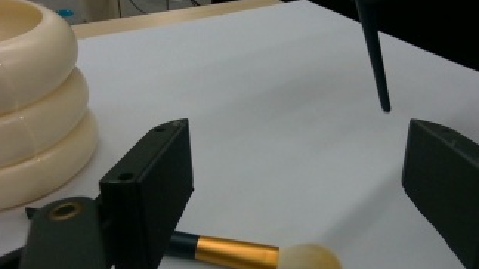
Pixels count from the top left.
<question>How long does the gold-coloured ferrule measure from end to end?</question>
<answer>It's about 4.6 cm long.</answer>
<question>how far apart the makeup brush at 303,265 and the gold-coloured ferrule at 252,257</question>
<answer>2.8 cm or so.</answer>
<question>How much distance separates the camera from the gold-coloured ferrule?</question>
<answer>Estimated at 17.6 cm.</answer>
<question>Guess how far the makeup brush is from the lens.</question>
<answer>About 17.1 cm.</answer>
